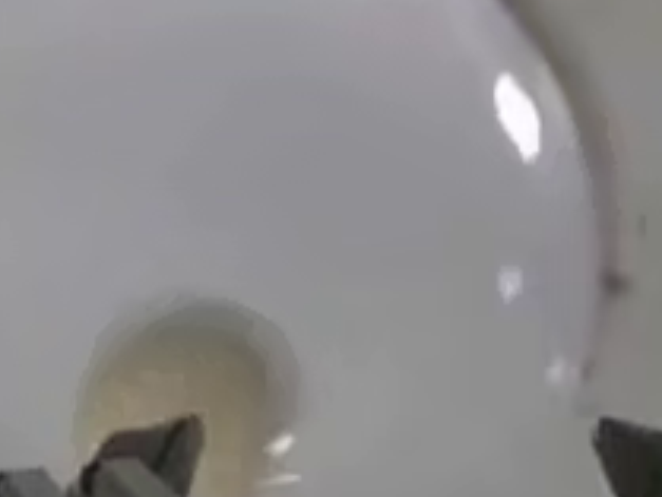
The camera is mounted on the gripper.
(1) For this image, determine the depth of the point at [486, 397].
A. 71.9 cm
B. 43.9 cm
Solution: B
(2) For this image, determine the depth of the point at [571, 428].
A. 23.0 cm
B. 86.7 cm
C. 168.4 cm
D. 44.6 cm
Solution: D
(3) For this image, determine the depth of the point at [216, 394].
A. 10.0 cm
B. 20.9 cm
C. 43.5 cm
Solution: C
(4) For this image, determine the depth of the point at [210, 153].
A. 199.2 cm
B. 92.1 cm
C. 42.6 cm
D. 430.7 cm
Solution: C
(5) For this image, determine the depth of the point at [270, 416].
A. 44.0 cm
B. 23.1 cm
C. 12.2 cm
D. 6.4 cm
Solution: A
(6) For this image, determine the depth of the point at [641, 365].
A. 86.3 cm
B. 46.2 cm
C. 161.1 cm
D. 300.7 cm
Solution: B
